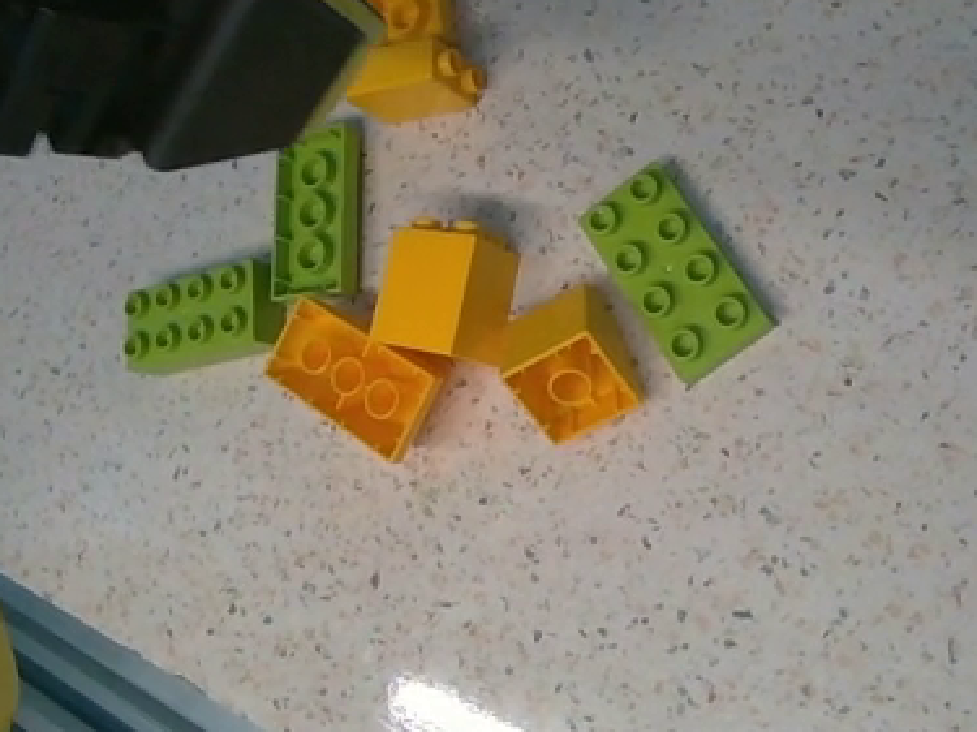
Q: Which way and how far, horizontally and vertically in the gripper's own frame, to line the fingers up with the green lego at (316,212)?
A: left: 6.9 cm / down: 7.9 cm
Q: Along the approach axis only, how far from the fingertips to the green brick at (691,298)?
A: about 20.1 cm
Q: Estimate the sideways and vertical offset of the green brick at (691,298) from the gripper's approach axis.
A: right: 5.6 cm / down: 7.2 cm
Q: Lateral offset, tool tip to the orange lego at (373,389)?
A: left: 4.3 cm
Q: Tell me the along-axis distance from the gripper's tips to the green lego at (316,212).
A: about 28.0 cm
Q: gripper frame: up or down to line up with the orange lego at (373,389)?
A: down
